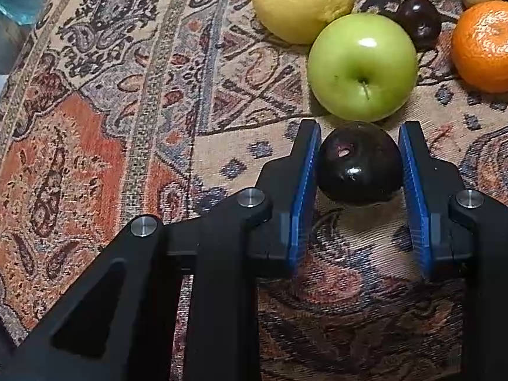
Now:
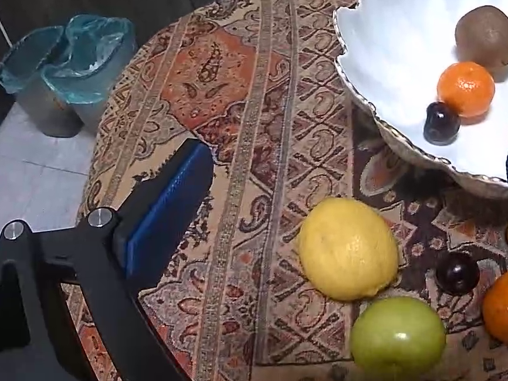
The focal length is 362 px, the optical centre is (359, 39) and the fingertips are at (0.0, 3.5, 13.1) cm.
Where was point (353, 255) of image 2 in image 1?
out of view
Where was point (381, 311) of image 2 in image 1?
[340, 24]
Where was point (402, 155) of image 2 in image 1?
out of view
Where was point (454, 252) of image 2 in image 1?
out of view
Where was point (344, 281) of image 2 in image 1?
out of view
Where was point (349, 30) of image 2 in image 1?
out of view
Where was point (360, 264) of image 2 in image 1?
out of view
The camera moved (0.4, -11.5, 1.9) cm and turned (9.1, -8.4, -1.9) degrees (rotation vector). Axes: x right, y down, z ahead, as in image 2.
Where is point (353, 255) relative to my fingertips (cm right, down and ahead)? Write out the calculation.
Match in image 1: out of view, so can't triangulate
Estimated depth ≈ 15.4 cm
Right of the camera ≈ -0.3 cm
Down from the camera ≈ 10.6 cm
Offset = (right, down, depth) − fingertips = (-0.3, 10.6, 15.4) − (0.0, 3.5, 13.1) = (-0.3, 7.1, 2.3) cm
Between the fingers? no
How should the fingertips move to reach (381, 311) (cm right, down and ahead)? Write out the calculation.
Match in image 1: (340, 24)
Lens distortion: too large to triangulate
Estimated depth ≈ 13.7 cm
Right of the camera ≈ 1.0 cm
Down from the camera ≈ 13.1 cm
Offset = (right, down, depth) − fingertips = (1.0, 13.1, 13.7) − (0.0, 3.5, 13.1) = (1.0, 9.6, 0.6) cm
Between the fingers? no
